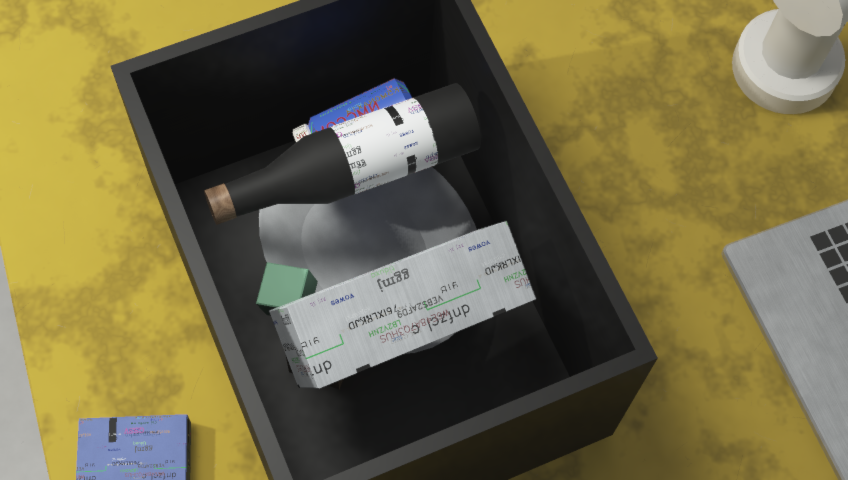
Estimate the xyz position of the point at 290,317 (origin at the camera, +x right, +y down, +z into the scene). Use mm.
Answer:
(-103, 60, 1059)

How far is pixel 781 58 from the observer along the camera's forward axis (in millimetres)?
1331

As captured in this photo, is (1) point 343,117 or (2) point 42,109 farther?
(2) point 42,109

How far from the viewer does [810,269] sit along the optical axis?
1296 millimetres

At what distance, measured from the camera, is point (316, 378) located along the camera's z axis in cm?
105.8

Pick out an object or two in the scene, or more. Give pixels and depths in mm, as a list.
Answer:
- bottle [357, 155]: 1122 mm
- block [284, 286]: 1140 mm

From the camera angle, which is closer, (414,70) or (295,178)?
(295,178)

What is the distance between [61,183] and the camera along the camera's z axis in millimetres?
1321

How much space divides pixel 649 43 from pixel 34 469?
1.188 metres

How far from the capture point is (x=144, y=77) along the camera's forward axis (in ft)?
3.725

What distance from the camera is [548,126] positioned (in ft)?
4.467

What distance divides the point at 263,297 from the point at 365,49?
0.258 m

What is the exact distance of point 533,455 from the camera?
1.170 metres

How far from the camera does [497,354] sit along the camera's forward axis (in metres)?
1.262

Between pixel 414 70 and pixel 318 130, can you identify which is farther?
pixel 414 70

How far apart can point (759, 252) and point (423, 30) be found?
381 millimetres

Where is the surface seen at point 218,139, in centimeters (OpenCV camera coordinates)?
(-19.2, -9.4, 127.9)

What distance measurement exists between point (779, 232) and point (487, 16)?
36.8 centimetres
